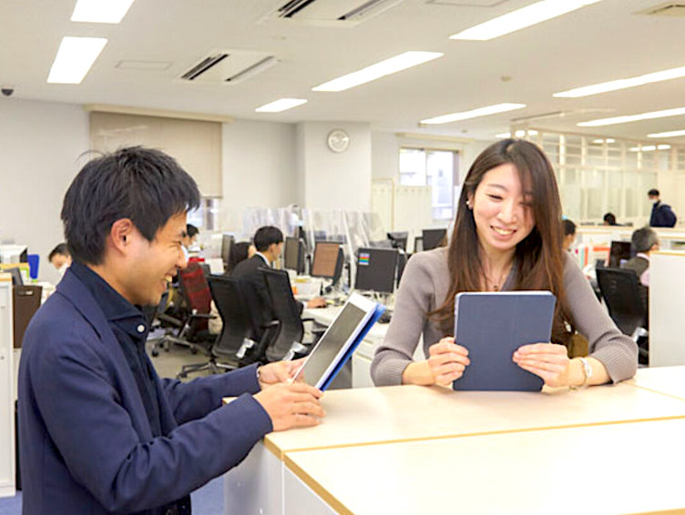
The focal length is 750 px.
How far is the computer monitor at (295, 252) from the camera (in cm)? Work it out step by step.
Edge pixels: (296, 237), (295, 271)
True size ≈ 34.6 cm
Size in the image = sqrt((296 - 295)^2 + (271 - 237)^2) = 34 px
Distance from the camera = focal length * true size / size in the image = 750 * 34.6 / 34 = 763.2 cm
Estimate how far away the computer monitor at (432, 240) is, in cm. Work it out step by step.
Edge pixels: (421, 238), (447, 238)
True size ≈ 31.5 cm
Size in the image = 447 - 421 = 26 px
Distance from the camera = focal length * true size / size in the image = 750 * 31.5 / 26 = 908.7 cm
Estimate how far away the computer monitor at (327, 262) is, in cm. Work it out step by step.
Edge pixels: (339, 243), (332, 284)
True size ≈ 36.5 cm
Size in the image = sqrt((339 - 332)^2 + (284 - 243)^2) = 42 px
Distance from the camera = focal length * true size / size in the image = 750 * 36.5 / 42 = 651.8 cm
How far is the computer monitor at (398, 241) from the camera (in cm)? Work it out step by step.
Edge pixels: (386, 236), (408, 236)
True size ≈ 25.5 cm
Size in the image = 408 - 386 = 22 px
Distance from the camera = focal length * true size / size in the image = 750 * 25.5 / 22 = 869.3 cm
